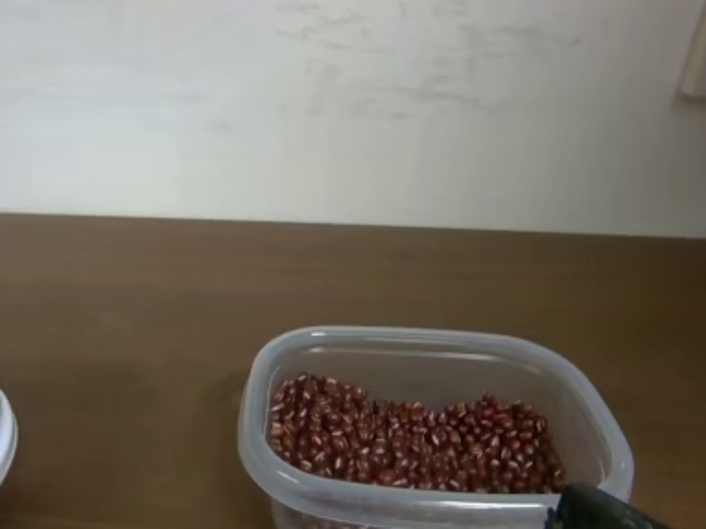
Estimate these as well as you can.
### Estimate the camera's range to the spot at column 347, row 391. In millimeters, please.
312 millimeters or so.

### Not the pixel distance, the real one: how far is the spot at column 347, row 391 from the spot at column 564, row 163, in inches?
roughly 16.0 inches

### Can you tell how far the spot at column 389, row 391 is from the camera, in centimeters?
Estimated at 32.2 centimeters.

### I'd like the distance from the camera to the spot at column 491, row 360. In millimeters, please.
Depth: 321 millimeters.

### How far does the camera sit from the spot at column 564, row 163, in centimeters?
It's roughly 62.2 centimeters from the lens.

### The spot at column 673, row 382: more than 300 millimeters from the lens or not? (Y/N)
Y

